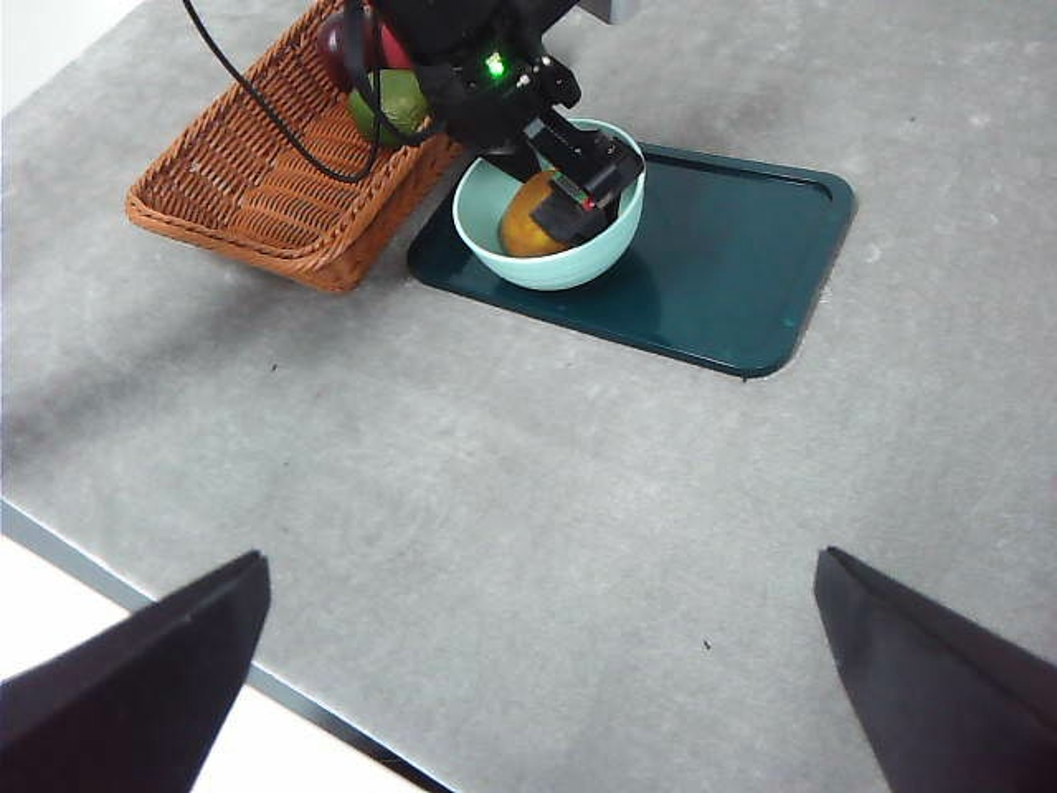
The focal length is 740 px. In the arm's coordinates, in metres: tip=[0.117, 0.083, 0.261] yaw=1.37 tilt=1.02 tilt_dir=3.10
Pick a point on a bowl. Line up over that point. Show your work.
Bowl: at (572, 266)
Spot straight below the gripper: below the image
Error right in the image ~ -0.031 m
Error up in the image ~ 0.265 m
Image right, in the arm's axes = (cos(yaw), sin(yaw)) = (cos(1.37), sin(1.37)) = (0.199, 0.980)
Image up, in the arm's axes = (-sin(yaw), cos(yaw)) = (-0.980, 0.199)
Move = error right * image right + error up * image up = -0.031 * (0.199, 0.980) + 0.265 * (-0.980, 0.199) = (-0.266, 0.022) m
Target = tip + move = (0.117, 0.083) + (-0.266, 0.022) = (-0.149, 0.105) m
Length of the move = sqrt((-0.266)**2 + 0.022**2) = 0.267 m
Lined up to begin with (within 0.02 m)? 0.267 >= 0.02, so no
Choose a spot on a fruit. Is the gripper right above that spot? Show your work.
Fruit: at (524, 218)
Spot straight below the gripper: below the image
Error right in the image ~ -0.059 m
Error up in the image ~ 0.308 m
Image right, in the arm's axes = (cos(yaw), sin(yaw)) = (cos(1.37), sin(1.37)) = (0.199, 0.980)
Image up, in the arm's axes = (-sin(yaw), cos(yaw)) = (-0.980, 0.199)
Move = error right * image right + error up * image up = -0.059 * (0.199, 0.980) + 0.308 * (-0.980, 0.199) = (-0.314, 0.003) m
Target = tip + move = (0.117, 0.083) + (-0.314, 0.003) = (-0.197, 0.086) m
Length of the move = sqrt((-0.314)**2 + 0.003**2) = 0.314 m
Lined up (within 0.02 m)? 0.314 >= 0.02, so no
